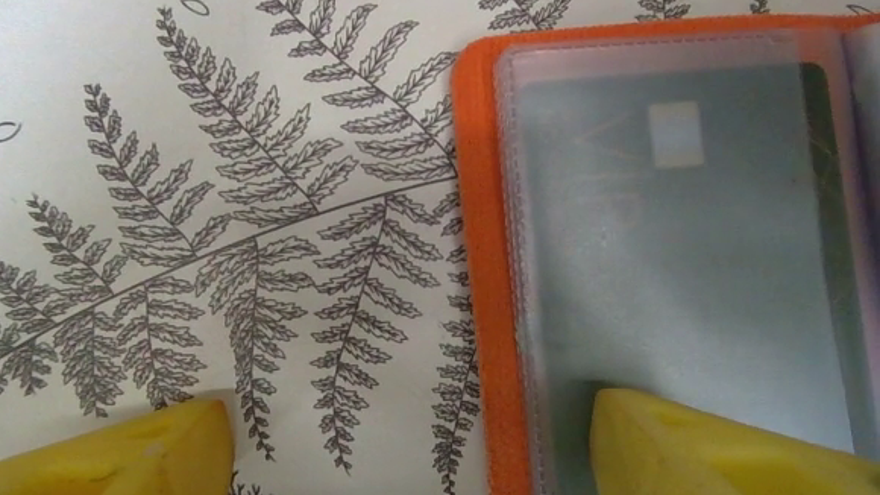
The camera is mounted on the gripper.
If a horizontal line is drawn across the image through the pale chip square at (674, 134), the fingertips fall below it.
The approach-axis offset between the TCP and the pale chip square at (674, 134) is 26 mm.
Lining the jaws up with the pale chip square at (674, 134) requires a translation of 45 mm right and 39 mm up.
